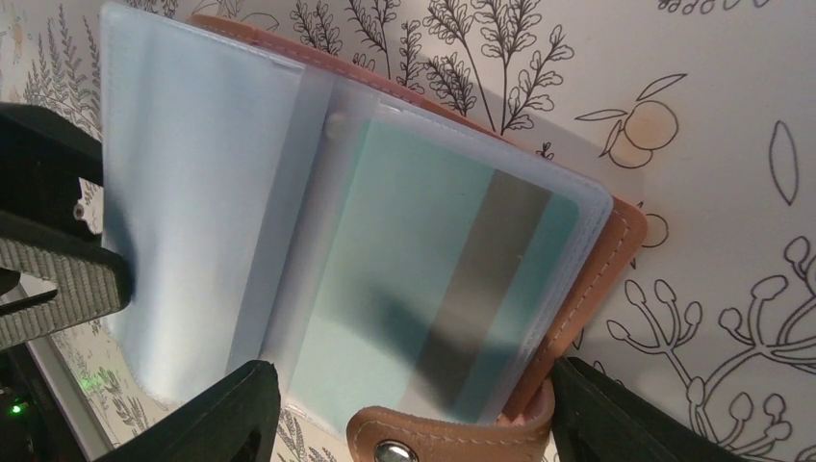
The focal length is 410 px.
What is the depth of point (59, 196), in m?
0.153
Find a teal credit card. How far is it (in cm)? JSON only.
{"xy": [451, 238], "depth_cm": 9.1}
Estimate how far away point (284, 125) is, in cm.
9.2
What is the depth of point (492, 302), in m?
0.091
